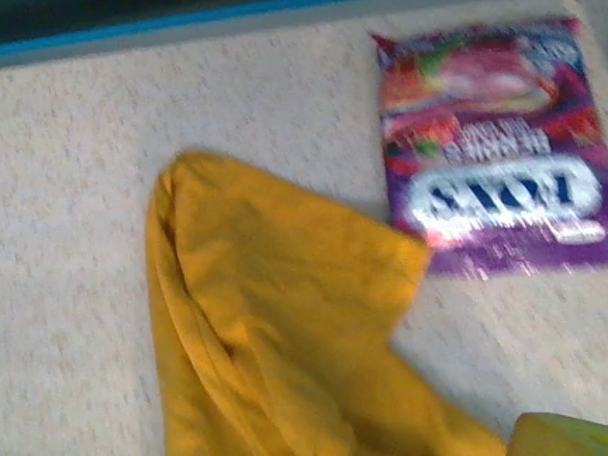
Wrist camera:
(1) 2 inches wide hole, the purple packet at (501,173) pass or not
Yes or no?
Solution: no
